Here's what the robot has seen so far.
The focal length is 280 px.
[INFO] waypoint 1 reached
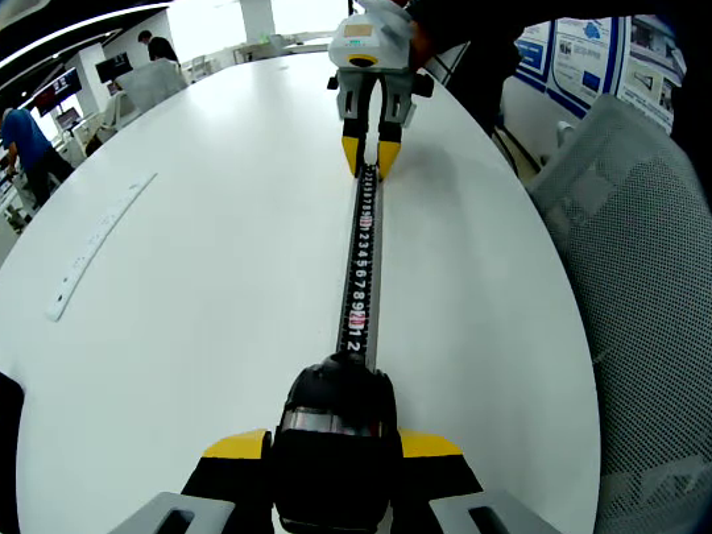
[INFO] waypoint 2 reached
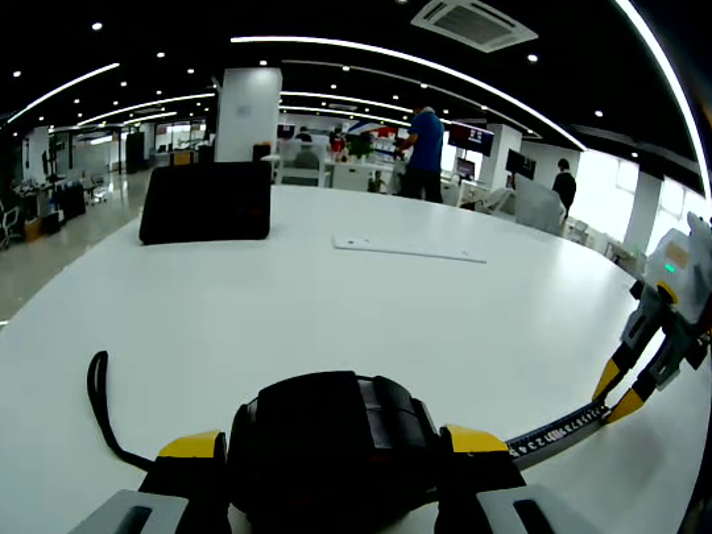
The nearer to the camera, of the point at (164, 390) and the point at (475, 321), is the point at (164, 390).
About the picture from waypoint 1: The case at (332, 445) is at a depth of 7.7 cm.
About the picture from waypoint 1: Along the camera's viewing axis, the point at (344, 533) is 6.8 cm out.
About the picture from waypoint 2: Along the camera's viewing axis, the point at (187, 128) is 476.6 cm out.
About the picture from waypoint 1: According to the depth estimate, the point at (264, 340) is 19.3 cm from the camera.
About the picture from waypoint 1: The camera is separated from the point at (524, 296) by 22.0 cm.
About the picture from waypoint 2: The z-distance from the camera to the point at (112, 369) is 14.8 cm.
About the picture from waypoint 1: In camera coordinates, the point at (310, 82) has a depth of 69.5 cm.
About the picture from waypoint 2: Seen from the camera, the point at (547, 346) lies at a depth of 26.8 cm.
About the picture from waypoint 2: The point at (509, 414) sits 17.4 cm from the camera.
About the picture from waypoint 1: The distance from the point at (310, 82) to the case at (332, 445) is 87.2 cm.
